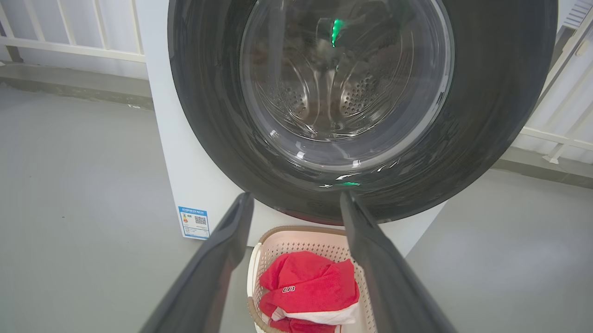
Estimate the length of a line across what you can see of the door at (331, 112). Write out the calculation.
True span ≈ 46.3 cm
Endpoints: (184, 112), (531, 112)
Span in pixels = 531 - 184 = 347 px
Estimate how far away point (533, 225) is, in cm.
85.6
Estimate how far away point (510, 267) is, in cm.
67.1
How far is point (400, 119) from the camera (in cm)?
38.5
